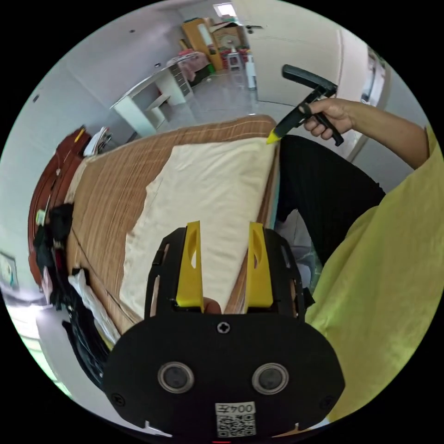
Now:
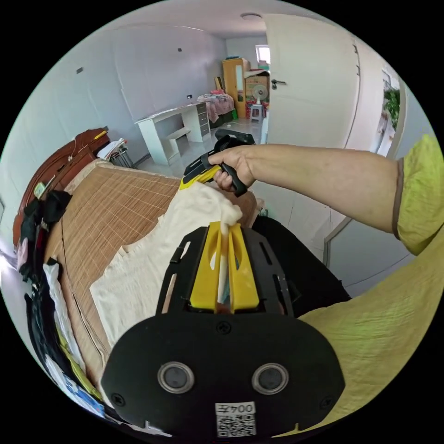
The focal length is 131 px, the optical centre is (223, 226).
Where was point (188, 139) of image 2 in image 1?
[169, 105]
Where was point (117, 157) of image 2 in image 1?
[105, 146]
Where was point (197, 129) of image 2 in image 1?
[177, 91]
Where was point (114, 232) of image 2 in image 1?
[128, 203]
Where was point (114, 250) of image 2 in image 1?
[134, 220]
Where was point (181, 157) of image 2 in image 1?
[169, 122]
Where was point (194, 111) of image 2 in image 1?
[169, 74]
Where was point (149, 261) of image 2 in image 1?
[179, 210]
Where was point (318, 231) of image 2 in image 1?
hidden
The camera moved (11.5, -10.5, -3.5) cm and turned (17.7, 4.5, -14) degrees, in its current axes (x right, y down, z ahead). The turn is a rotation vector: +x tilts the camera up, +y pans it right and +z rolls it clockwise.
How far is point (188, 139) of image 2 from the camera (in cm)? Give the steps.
Match in image 1: (169, 105)
Lens distortion: too large to triangulate
Depth by eye ≈ 318.4 cm
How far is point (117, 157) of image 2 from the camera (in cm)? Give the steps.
Match in image 1: (105, 146)
Lens distortion: too large to triangulate
Depth by eye ≈ 175.5 cm
